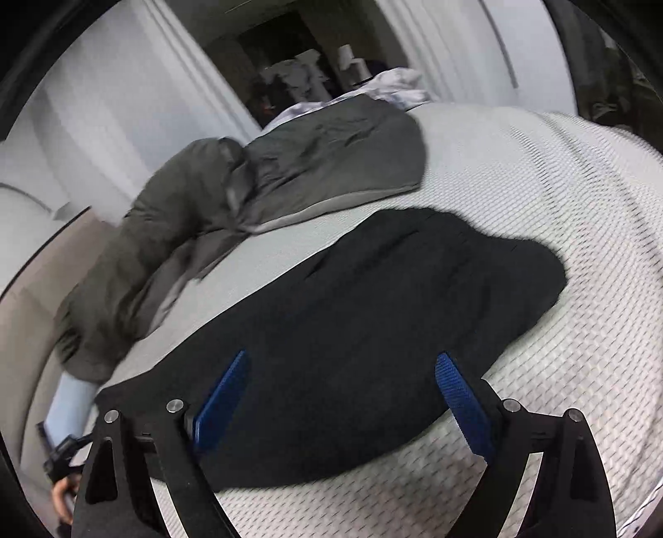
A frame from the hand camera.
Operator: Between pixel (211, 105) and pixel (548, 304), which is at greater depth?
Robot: Pixel (211, 105)
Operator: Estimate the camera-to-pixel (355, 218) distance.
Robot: 42.2 cm
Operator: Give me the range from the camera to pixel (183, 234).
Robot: 69.3 cm
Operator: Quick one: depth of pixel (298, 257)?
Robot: 42.6 cm
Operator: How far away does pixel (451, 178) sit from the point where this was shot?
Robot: 34.9 cm
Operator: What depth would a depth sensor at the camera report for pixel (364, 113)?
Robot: 68.3 cm
